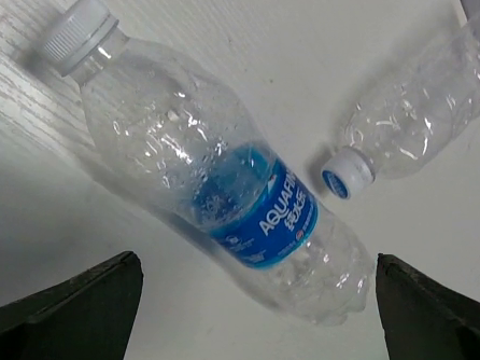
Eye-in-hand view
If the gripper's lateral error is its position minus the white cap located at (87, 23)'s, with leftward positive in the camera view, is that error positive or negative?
negative
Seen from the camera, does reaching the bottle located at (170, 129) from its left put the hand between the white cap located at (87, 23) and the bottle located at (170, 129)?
yes
